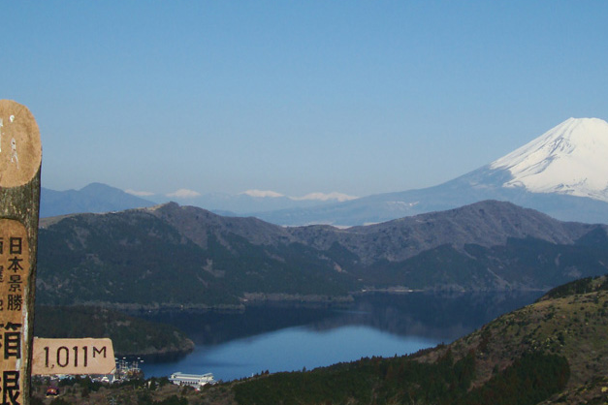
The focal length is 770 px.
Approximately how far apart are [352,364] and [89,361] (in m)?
66.7

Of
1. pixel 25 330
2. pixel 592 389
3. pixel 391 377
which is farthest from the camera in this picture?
pixel 391 377

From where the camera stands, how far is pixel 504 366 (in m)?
58.5

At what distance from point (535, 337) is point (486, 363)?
4.61m

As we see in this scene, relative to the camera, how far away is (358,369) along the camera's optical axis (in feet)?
215

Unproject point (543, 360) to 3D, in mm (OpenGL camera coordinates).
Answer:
(17460, -11574, -54697)

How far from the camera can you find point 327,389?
58.0 metres

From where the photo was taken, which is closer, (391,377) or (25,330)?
(25,330)

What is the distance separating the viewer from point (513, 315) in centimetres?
6721

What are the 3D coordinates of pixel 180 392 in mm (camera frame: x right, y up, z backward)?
(-9117, -14252, -57656)

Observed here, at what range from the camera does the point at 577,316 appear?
199 feet

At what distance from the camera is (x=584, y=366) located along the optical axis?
53.4 metres

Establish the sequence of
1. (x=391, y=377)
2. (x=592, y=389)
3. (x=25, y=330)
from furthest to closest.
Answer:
(x=391, y=377) > (x=592, y=389) > (x=25, y=330)

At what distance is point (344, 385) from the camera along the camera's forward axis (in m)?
59.6

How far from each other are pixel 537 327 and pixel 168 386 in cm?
3189

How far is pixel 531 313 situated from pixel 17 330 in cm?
6469

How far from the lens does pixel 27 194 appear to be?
518 centimetres

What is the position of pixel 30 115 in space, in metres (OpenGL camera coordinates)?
(-1.79, 0.56, -5.23)

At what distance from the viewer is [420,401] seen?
51963 mm

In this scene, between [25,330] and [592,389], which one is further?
[592,389]

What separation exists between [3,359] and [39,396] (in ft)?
191

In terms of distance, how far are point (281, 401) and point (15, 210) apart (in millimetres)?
49016
